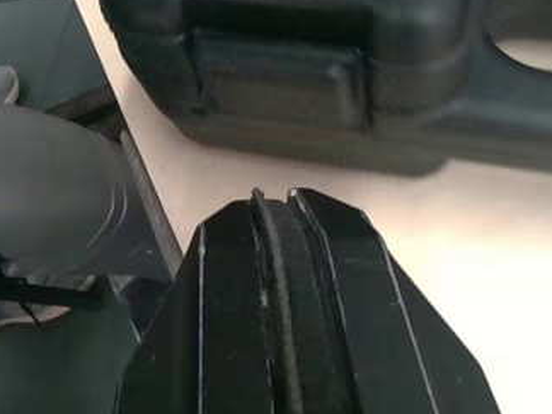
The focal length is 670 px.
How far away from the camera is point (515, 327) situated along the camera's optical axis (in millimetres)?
137

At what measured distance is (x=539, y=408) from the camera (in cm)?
13.2

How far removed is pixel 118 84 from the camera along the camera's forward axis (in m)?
0.17

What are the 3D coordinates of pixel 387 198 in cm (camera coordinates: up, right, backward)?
(0.2, 2.4, -14.7)

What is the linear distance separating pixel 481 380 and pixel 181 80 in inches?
3.32

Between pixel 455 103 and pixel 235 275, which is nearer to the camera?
pixel 235 275

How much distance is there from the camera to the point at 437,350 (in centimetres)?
6.6

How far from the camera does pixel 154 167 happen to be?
15.8cm

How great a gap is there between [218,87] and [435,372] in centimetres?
7.6

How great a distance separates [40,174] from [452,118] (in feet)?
1.00

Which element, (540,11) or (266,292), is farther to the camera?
(540,11)

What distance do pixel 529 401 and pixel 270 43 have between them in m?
0.08

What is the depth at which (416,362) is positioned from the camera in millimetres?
65

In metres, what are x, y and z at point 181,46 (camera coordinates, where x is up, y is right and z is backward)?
(0.029, -0.017, -0.119)

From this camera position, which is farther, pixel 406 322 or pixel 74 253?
pixel 74 253

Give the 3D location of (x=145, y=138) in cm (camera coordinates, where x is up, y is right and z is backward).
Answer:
(1.7, -3.2, -16.1)

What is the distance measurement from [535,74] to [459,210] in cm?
3.6

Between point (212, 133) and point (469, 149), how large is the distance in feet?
0.18

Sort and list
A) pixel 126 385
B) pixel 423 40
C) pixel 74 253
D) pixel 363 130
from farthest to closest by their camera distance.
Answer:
pixel 74 253 > pixel 363 130 > pixel 423 40 > pixel 126 385

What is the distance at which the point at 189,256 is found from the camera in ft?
0.24

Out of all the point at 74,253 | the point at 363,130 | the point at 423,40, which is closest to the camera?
the point at 423,40

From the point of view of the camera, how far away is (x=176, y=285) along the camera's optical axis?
0.07 m

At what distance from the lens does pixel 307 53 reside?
0.11 meters
